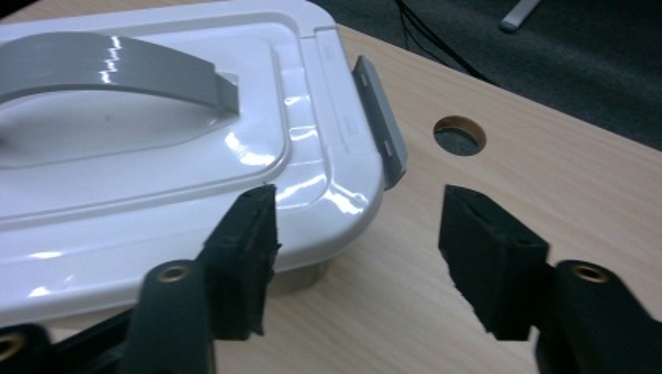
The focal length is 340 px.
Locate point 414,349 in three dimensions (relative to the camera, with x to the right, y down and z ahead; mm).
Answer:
(57, 110, 227)

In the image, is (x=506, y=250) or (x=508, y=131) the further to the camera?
(x=508, y=131)

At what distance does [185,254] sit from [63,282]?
0.156ft

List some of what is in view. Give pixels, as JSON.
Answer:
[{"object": "grey latch", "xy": [378, 119]}]

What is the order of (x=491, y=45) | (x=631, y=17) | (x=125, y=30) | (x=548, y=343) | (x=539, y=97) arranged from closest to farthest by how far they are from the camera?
(x=548, y=343)
(x=125, y=30)
(x=539, y=97)
(x=491, y=45)
(x=631, y=17)

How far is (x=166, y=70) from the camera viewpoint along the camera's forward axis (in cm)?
18.0

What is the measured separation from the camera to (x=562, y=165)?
1.004 ft

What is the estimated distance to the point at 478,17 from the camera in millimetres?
1469

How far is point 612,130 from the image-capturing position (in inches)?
45.10

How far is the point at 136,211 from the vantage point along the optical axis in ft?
0.575

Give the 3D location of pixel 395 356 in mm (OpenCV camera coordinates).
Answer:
(44, 114, 226)

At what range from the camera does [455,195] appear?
3.65 inches

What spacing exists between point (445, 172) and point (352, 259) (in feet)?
0.388

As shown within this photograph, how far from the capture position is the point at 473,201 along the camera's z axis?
0.088 meters

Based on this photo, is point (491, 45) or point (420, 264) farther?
point (491, 45)

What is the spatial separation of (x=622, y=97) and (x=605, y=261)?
133.8 cm

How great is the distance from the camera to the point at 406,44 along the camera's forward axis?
1.373 meters

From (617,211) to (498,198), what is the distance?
0.098 m
